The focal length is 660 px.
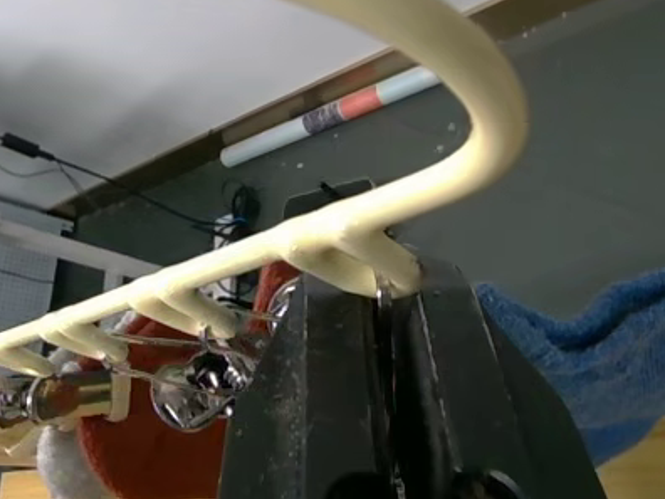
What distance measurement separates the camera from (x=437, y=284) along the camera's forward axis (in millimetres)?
81

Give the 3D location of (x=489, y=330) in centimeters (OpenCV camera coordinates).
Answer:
(1.8, 0.9, 7.5)

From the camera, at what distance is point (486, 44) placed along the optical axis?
2.35 inches

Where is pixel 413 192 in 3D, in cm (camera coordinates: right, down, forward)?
(0.9, -0.6, 7.2)

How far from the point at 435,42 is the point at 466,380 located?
3.4cm

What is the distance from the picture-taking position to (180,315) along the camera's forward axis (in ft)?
0.318

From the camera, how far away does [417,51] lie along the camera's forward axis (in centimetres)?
5.8

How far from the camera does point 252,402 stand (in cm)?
6.9

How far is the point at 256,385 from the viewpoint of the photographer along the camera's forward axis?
7.1 centimetres

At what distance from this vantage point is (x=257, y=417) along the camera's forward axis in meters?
0.067

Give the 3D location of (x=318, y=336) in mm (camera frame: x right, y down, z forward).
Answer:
(-2, 9, 73)

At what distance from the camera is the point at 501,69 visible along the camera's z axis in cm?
6.1

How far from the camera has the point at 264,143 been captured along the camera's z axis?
4.855ft
